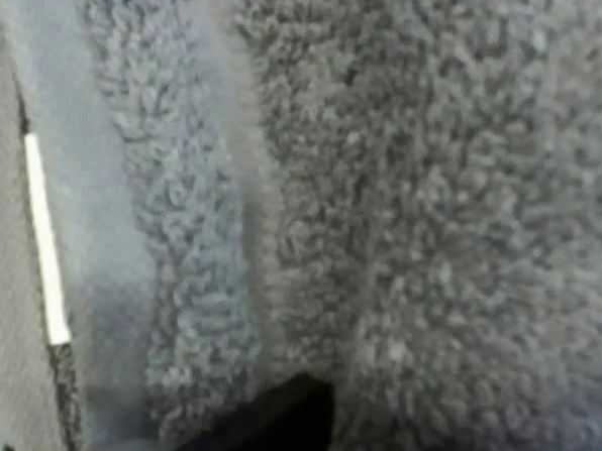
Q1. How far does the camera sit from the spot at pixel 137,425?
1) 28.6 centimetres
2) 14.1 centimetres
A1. 2)

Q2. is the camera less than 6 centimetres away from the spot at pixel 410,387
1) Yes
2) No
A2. 2)

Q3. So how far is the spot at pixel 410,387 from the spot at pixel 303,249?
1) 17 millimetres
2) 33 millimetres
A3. 2)

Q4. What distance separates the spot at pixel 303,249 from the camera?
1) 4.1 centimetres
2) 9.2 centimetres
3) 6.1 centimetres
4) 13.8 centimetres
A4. 4)

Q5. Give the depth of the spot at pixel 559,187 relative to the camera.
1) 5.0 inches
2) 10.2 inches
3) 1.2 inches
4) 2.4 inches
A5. 1)

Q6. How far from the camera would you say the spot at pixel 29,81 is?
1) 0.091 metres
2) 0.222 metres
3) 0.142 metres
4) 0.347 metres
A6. 3)

